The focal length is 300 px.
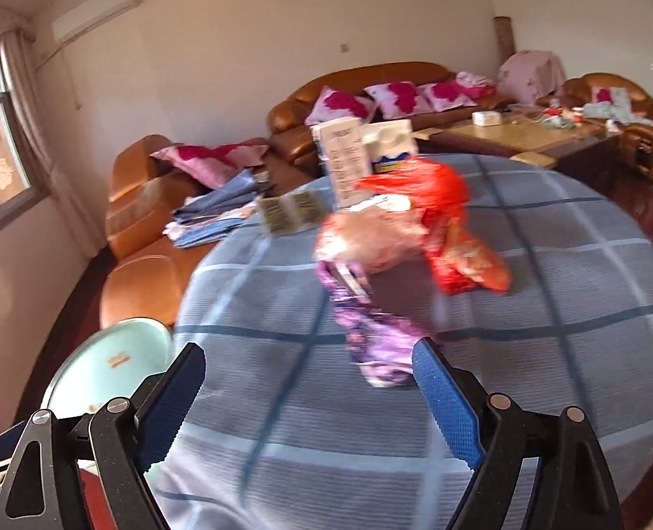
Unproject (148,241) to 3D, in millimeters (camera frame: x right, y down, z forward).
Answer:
(-770, -102, 1135)

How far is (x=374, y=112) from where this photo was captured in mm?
2190

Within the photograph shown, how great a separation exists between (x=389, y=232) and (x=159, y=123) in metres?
2.670

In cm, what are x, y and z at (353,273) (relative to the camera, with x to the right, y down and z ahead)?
(2.2, 0.7, 24.5)

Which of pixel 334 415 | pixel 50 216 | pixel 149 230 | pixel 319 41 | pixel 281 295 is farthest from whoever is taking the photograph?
pixel 319 41

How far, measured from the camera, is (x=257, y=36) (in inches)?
80.67

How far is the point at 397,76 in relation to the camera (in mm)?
2316

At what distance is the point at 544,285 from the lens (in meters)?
0.220

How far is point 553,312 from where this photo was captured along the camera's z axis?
195mm

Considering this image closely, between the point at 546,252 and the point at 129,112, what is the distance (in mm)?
2890

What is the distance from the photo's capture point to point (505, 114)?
1.369 meters

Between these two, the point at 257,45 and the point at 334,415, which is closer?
the point at 334,415

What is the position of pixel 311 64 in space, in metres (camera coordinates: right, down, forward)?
(-0.106, -1.875, 2.348)

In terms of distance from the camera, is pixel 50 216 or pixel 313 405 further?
pixel 50 216

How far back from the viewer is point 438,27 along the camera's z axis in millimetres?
2430

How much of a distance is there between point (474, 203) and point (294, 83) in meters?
2.619

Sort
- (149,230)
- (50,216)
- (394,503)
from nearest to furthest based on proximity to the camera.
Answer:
(394,503) → (149,230) → (50,216)

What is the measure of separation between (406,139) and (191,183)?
1.312 m

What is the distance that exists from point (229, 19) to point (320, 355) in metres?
2.914

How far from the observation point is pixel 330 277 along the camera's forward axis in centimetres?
25.9

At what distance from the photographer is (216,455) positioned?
157mm

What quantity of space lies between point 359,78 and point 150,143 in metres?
1.843
